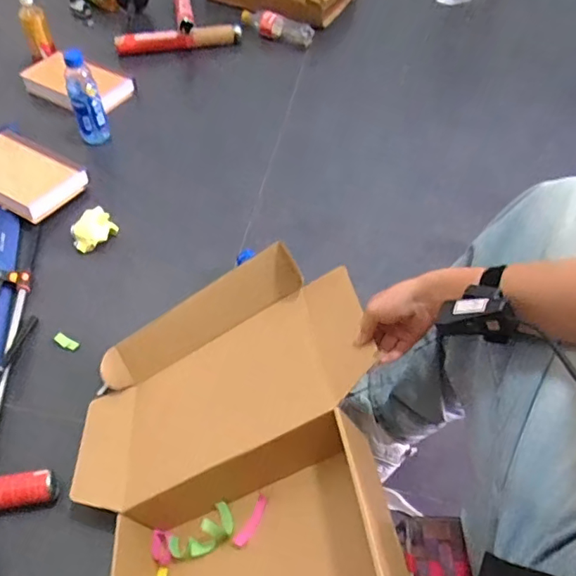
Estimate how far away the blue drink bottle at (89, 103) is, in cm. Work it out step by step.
Edges: (70, 49), (99, 146)
Physical size ≈ 24.2 cm
Size in the image = sqrt((99 - 70)^2 + (146 - 49)^2) = 101 px
Focal length ≈ 510 px
Distance = focal length * physical size / size in the image = 510 * 24.2 / 101 = 122.2 cm
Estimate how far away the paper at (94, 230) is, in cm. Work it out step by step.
Edges: (73, 244), (111, 218)
Physical size ≈ 9.8 cm
Size in the image = sqrt((111 - 73)^2 + (244 - 218)^2) = 46 px
Distance = focal length * physical size / size in the image = 510 * 9.8 / 46 = 108.7 cm
